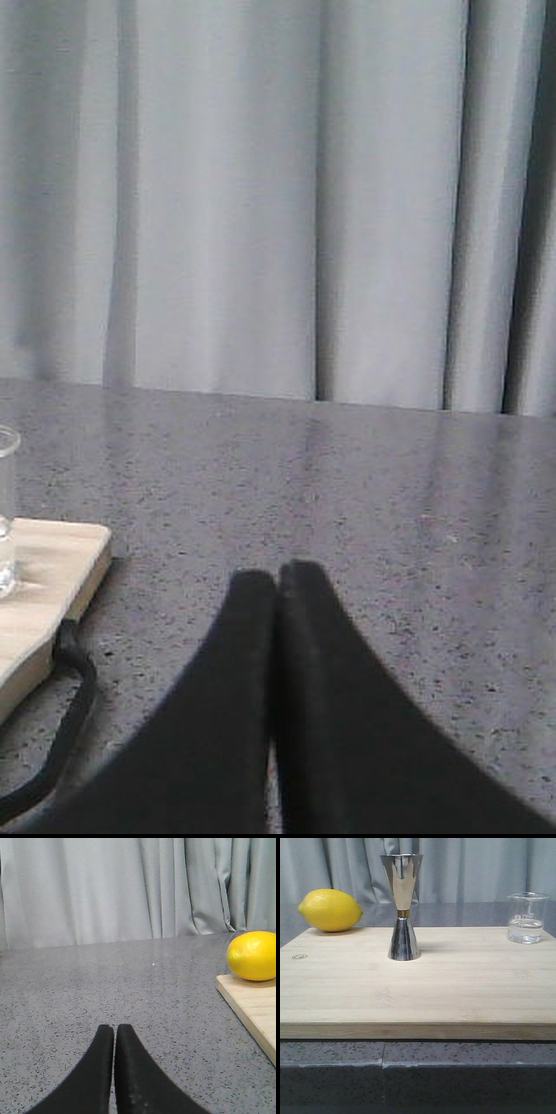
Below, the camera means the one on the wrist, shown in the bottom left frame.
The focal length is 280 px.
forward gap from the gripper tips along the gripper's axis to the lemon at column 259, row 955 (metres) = 0.220
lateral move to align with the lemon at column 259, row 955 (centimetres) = right 17.3
